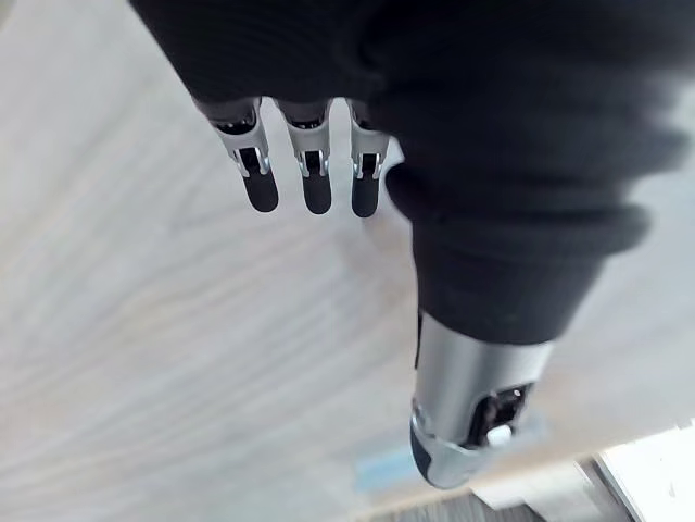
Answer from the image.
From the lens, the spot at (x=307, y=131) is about 15.6 cm away.
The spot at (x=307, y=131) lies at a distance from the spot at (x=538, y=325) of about 13.3 cm.
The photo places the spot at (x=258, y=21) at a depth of 5.3 cm.
